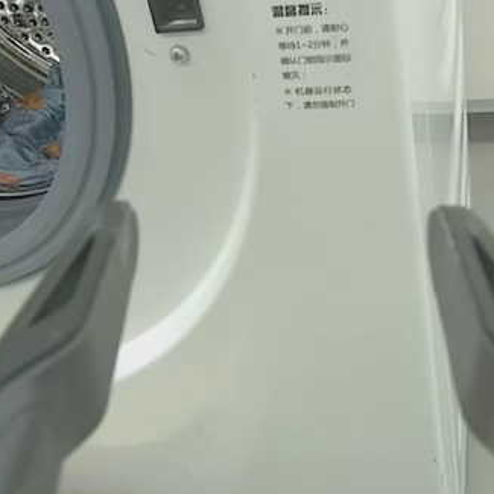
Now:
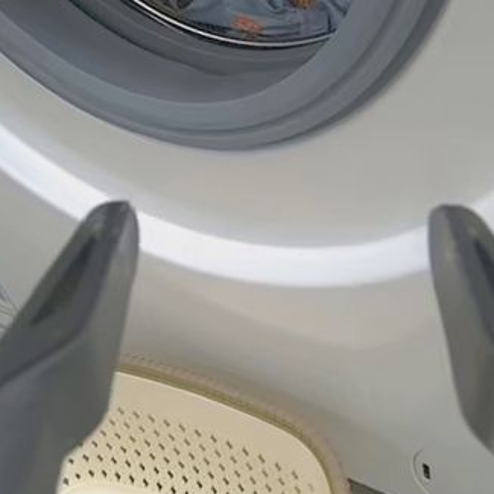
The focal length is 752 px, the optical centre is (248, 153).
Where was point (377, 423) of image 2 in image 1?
out of view
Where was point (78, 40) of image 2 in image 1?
out of view
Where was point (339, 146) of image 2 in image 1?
hidden
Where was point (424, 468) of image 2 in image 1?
out of view
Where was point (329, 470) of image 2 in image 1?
out of view
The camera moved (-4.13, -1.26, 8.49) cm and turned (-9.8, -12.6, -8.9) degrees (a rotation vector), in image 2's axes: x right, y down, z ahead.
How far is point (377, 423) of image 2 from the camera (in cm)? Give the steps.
In image 1: out of view, so can't triangulate
Depth by eye: about 41.7 cm
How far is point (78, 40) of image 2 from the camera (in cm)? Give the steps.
In image 1: out of view, so can't triangulate
Depth by eye: about 39.7 cm
